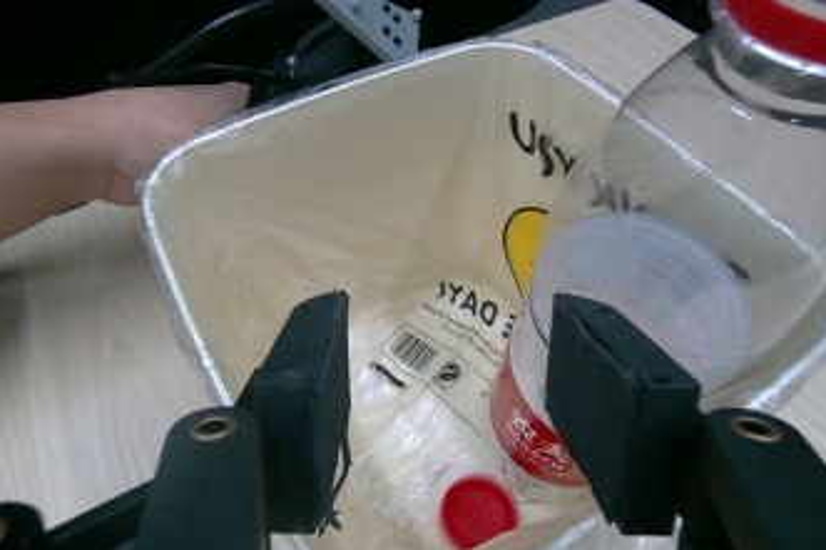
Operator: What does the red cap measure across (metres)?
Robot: 0.031 metres.
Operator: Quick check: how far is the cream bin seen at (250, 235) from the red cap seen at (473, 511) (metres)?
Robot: 0.152 metres.
